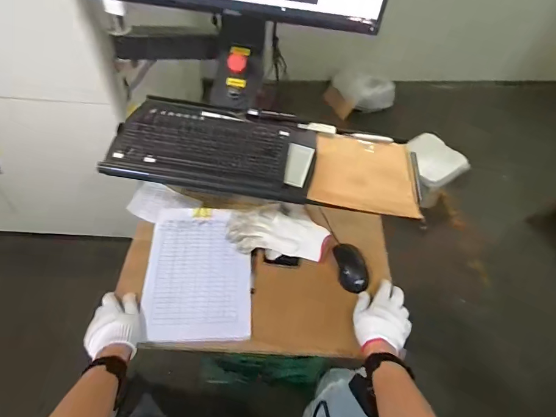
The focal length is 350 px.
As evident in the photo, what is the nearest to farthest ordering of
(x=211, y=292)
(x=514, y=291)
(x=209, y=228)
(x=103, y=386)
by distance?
(x=103, y=386), (x=211, y=292), (x=209, y=228), (x=514, y=291)

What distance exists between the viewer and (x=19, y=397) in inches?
49.11

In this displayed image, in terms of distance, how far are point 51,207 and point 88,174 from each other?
176 mm

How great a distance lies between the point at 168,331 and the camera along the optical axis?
0.655 meters

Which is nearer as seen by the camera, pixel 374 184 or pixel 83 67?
pixel 374 184

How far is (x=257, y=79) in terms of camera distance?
83.8 centimetres

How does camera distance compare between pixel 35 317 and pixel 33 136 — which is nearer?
pixel 33 136

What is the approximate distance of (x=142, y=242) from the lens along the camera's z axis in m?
0.758

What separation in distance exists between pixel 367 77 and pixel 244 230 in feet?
5.229

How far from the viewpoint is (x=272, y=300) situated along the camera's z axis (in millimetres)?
699

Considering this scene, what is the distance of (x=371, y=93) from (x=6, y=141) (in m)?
1.651

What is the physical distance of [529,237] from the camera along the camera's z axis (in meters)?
1.687

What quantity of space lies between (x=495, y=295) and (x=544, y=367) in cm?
40.4

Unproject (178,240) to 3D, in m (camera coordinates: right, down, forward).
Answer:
(-0.218, 0.070, 0.775)

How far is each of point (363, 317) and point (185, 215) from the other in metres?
0.445

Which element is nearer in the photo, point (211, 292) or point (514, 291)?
point (211, 292)

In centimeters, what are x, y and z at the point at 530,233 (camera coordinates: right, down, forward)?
(118.8, 11.9, 166.3)

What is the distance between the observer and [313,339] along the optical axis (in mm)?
652

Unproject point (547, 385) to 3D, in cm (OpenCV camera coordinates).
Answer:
(92.3, 60.8, 121.3)

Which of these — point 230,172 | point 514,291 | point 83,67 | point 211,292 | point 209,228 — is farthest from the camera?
point 514,291

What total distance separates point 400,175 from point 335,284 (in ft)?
0.815

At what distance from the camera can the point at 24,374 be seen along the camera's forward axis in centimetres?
126.6

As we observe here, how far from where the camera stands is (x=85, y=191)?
125.1 cm
